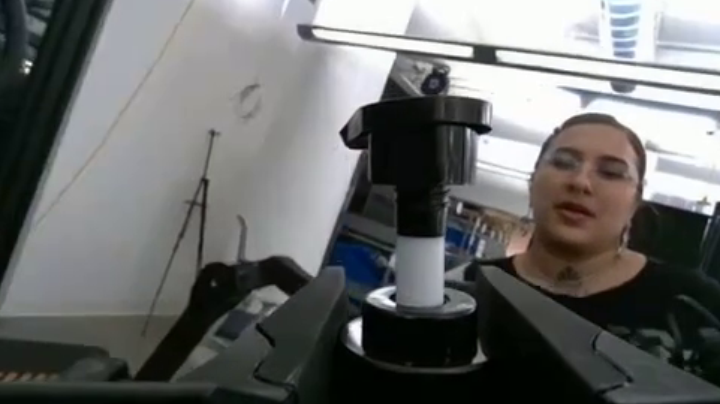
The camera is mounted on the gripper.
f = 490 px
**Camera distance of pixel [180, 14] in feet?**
Approximately 9.6 ft.

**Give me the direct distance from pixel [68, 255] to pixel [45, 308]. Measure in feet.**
Estimated: 1.2 ft.

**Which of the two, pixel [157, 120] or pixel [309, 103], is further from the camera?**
Pixel [309, 103] is the farther one.

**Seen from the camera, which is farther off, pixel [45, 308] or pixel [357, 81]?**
Pixel [357, 81].

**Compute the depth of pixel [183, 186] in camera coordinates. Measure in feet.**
10.5 ft from the camera.

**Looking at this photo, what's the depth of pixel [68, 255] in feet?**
It's roughly 9.6 ft from the lens.

